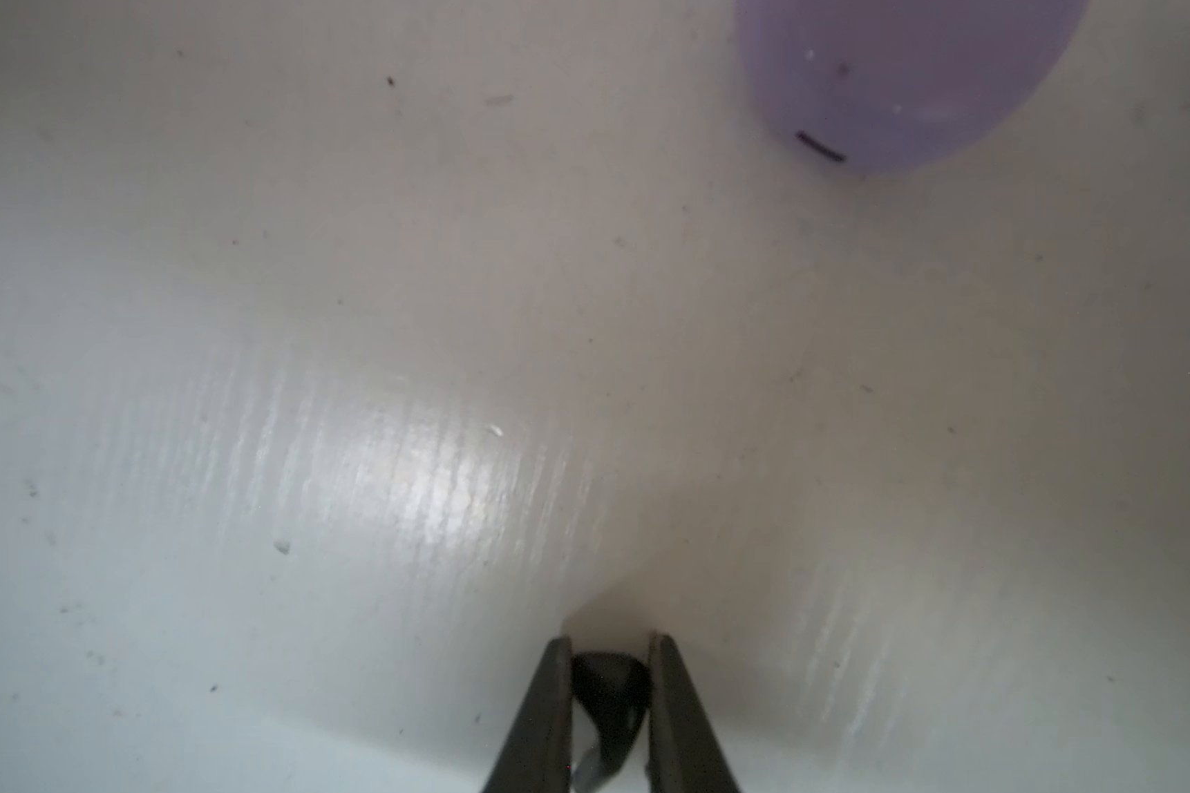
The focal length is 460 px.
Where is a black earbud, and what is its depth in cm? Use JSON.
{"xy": [607, 689], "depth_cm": 9.2}
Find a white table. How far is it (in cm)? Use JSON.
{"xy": [359, 354], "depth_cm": 8.5}
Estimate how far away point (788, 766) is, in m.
0.099
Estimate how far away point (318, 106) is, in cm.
7.9
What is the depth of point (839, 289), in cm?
8.4
